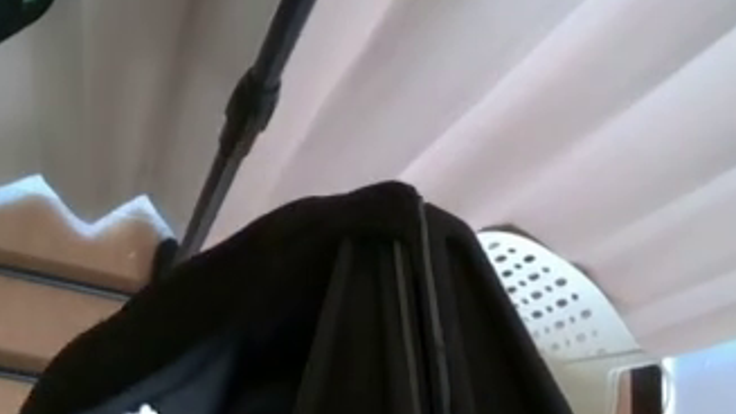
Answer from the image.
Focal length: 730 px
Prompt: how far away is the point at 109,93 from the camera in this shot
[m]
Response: Roughly 0.911 meters from the viewpoint.

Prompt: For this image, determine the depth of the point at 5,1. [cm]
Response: About 62.3 centimeters from the camera.

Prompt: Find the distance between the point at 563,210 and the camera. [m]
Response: Approximately 1.090 meters.

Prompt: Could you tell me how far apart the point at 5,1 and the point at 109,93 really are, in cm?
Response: Roughly 29.1 centimeters in a straight line.

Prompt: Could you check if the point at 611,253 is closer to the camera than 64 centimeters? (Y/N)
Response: N.

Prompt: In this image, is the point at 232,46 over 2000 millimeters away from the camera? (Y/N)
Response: N.

